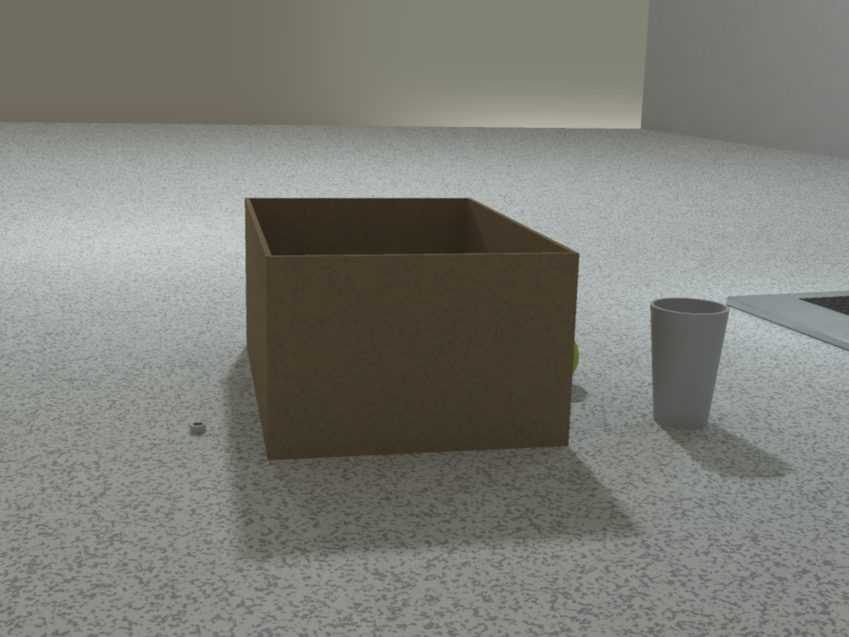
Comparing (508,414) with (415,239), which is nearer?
(508,414)

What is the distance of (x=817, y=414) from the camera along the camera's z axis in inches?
41.88

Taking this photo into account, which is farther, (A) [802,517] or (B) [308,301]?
(B) [308,301]

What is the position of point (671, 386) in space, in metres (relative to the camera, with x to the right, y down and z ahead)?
(0.225, 0.062, 1.001)

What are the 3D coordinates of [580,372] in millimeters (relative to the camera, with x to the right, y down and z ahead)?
(169, 59, 1187)

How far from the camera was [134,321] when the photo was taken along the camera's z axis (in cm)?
136.6

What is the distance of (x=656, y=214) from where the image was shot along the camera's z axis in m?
2.488

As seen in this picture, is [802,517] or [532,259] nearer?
[802,517]

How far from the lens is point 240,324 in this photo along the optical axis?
1.362m

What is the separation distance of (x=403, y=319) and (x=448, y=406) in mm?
86

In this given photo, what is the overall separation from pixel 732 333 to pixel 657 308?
16.88 inches

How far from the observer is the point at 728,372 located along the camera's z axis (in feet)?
3.942

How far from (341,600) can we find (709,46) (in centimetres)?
498.6

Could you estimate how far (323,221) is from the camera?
1.248m

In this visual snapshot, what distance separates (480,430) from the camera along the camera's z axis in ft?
3.075

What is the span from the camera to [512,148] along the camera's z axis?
4356 mm

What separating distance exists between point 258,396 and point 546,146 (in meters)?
3.605
